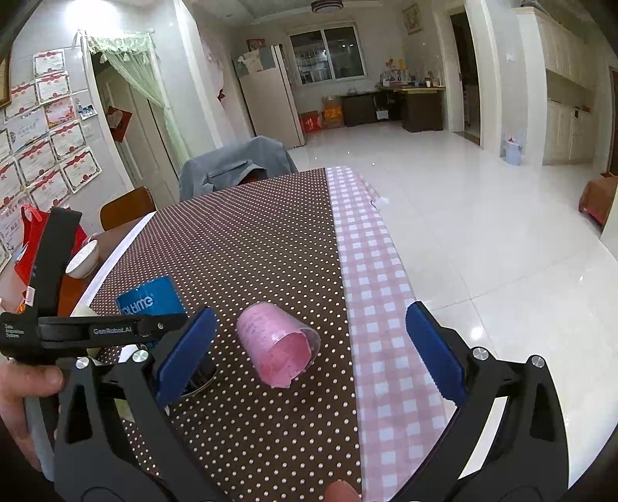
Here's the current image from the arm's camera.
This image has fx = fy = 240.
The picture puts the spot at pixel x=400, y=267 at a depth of 312 mm.
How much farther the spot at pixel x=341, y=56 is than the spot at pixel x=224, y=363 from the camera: 3492 mm.
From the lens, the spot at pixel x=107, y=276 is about 466 mm away.
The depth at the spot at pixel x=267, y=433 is 172 mm.
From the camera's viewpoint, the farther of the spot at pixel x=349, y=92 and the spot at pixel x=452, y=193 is the spot at pixel x=349, y=92.
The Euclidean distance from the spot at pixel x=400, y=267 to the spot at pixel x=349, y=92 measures 5024 mm.
